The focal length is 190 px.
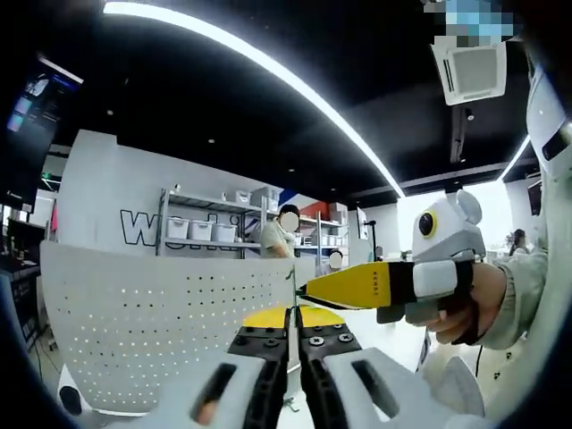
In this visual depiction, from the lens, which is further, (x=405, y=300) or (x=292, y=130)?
(x=292, y=130)

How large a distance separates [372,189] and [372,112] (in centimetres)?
311.9

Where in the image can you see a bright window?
(408,217)

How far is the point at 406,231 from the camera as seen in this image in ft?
16.263

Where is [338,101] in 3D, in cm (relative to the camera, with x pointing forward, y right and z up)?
(207.4, 63.9, 152.6)

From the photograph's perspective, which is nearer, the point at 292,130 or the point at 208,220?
the point at 292,130

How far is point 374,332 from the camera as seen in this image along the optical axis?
0.665m

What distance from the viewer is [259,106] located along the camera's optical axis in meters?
2.096

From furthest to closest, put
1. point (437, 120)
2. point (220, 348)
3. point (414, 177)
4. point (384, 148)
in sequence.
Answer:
1. point (414, 177)
2. point (384, 148)
3. point (437, 120)
4. point (220, 348)

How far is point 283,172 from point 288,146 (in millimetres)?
870

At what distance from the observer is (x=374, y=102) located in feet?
6.585

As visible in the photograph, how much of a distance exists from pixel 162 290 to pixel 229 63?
6.830 ft

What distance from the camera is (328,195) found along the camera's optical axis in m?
5.159

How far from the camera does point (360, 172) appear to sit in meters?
4.079

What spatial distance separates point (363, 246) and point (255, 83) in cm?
495.2

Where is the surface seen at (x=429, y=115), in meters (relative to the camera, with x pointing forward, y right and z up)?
(2.018, 2.190, 1.605)

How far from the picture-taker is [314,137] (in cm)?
281.0

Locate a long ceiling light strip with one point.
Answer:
[268, 67]

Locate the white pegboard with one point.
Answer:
[143,331]

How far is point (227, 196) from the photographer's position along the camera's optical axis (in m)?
3.113
